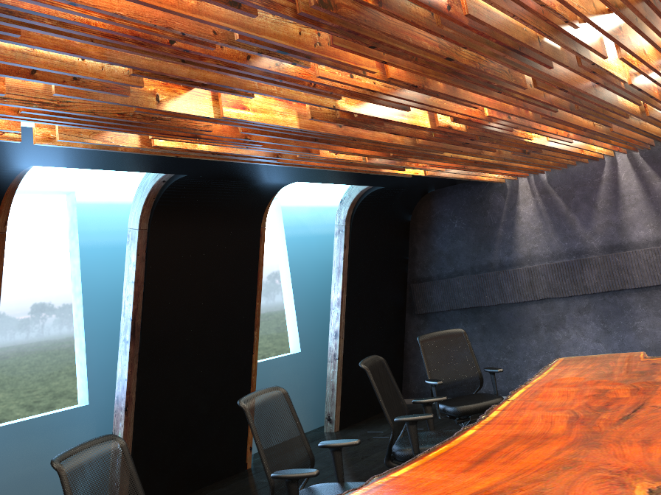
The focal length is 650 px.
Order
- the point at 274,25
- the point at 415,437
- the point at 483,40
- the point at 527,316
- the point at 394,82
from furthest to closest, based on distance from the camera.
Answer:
1. the point at 527,316
2. the point at 415,437
3. the point at 394,82
4. the point at 483,40
5. the point at 274,25

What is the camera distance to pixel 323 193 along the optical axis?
10525mm

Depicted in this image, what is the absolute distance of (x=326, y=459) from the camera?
303 inches

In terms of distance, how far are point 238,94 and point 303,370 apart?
6.55 m

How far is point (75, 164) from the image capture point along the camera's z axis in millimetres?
4957

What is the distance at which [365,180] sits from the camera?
307 inches

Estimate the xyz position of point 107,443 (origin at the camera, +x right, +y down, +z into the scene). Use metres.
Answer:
(-1.19, 1.03, 3.64)

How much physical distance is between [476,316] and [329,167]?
14.5 feet

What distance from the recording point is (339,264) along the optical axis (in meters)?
8.93

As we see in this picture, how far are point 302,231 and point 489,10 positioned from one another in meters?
7.09

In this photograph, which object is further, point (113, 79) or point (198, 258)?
point (198, 258)

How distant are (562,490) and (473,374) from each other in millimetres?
4021

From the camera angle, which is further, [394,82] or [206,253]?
[206,253]

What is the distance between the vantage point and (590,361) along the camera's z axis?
627 centimetres

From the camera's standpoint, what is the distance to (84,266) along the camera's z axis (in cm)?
707

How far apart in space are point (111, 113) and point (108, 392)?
4.36 m

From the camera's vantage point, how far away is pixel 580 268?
8.56 meters

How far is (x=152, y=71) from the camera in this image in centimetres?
297

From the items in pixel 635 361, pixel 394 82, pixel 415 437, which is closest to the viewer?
pixel 394 82

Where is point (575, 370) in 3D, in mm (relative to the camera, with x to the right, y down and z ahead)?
(2117, 1049, 5883)

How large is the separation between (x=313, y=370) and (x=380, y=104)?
6196mm

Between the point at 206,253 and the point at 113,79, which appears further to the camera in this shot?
the point at 206,253

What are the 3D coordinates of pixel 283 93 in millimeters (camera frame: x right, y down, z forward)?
(-273, -889, 3677)
